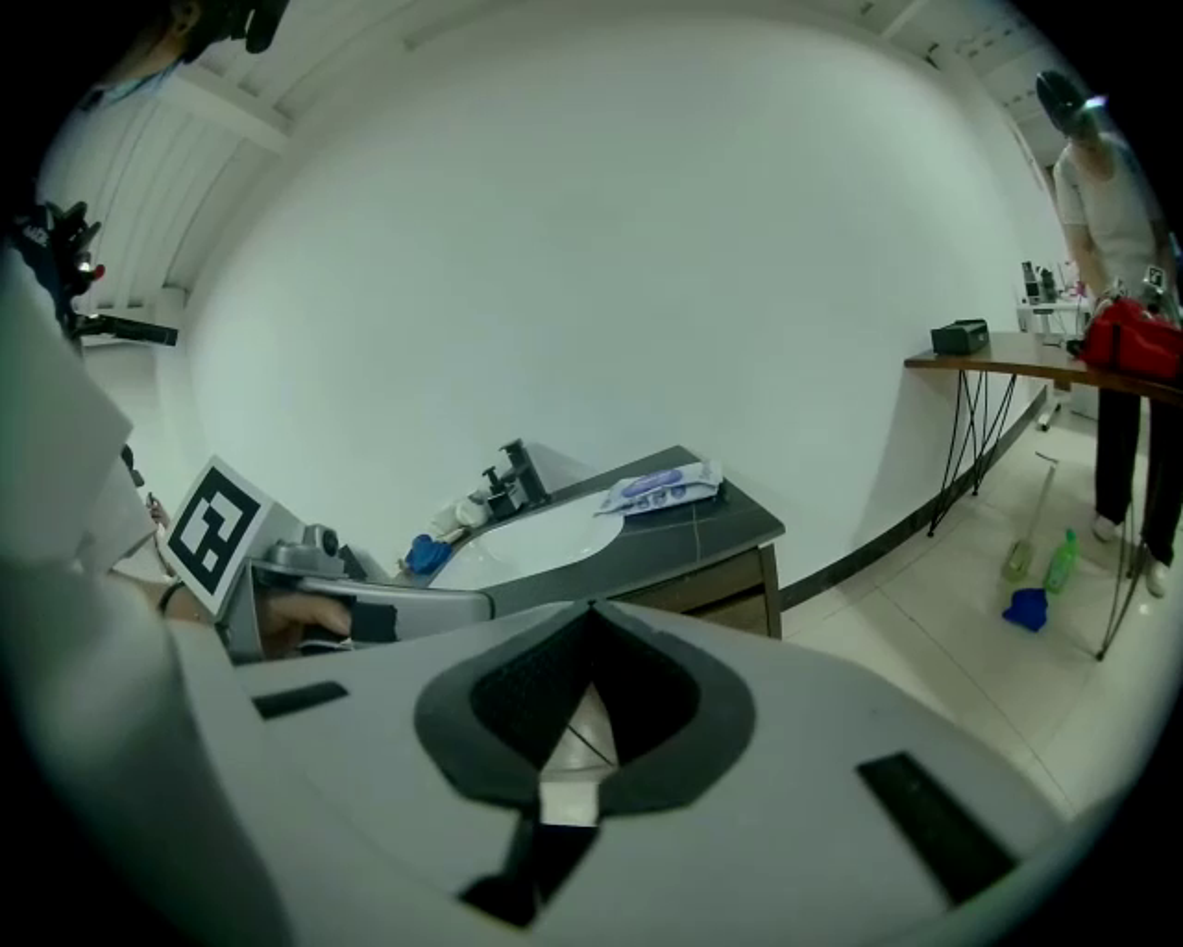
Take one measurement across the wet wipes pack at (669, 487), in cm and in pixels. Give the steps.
Physical span ≈ 21.2 cm
Edge pixels: (603, 504), (722, 475)
Apparent span = sqrt((722 - 603)^2 + (504 - 475)^2) = 122 px
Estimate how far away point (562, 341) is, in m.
0.671
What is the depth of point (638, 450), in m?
0.739
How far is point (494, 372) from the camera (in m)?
0.693
